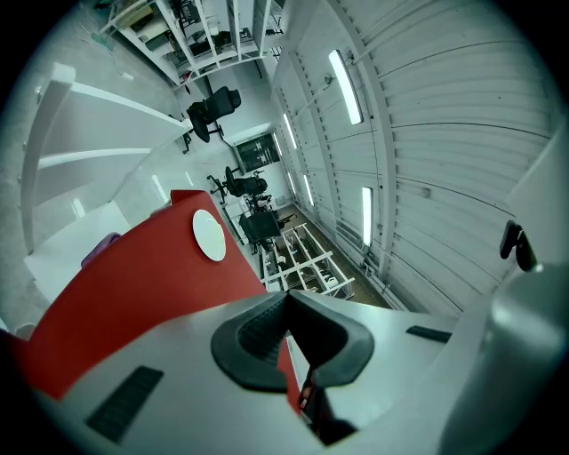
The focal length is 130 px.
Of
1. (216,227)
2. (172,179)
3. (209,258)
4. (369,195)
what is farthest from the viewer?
(369,195)

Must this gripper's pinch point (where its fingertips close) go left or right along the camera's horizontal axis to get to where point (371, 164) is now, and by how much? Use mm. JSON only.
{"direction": "right", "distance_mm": 1576}

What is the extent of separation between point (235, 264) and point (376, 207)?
2.842 meters

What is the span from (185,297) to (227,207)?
268.2 centimetres

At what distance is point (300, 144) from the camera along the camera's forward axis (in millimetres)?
4491

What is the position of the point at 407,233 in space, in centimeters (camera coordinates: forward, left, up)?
(179.5, -209.2, -11.8)

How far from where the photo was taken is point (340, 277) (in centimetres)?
271.5

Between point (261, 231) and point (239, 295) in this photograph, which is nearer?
point (239, 295)

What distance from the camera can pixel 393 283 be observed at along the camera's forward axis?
95.30 inches

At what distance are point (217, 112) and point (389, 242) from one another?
12.527 ft

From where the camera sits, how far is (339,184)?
3393 millimetres

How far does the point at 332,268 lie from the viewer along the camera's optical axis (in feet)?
10.398

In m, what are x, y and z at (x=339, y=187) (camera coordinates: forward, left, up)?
(3.472, -1.520, 1.091)

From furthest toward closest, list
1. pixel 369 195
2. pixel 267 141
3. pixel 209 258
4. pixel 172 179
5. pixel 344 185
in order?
1. pixel 267 141
2. pixel 344 185
3. pixel 369 195
4. pixel 172 179
5. pixel 209 258

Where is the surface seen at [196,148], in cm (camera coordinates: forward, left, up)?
(213.1, 173.2, 152.6)

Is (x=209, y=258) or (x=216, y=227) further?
(x=216, y=227)

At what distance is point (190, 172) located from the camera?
1.743 metres

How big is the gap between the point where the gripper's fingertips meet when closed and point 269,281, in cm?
339.9

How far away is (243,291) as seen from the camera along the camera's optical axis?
42.8 centimetres

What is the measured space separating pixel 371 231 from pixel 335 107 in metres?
2.621

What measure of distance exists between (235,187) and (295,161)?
3026 mm

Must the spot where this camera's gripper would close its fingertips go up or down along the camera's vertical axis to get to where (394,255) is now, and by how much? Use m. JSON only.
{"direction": "down", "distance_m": 0.538}

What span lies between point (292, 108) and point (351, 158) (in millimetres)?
3118

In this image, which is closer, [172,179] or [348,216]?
[172,179]

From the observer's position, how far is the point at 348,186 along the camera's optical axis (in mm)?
3056

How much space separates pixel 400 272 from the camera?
2.149 metres

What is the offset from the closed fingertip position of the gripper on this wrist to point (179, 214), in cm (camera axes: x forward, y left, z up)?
(14.5, 24.4, 8.0)
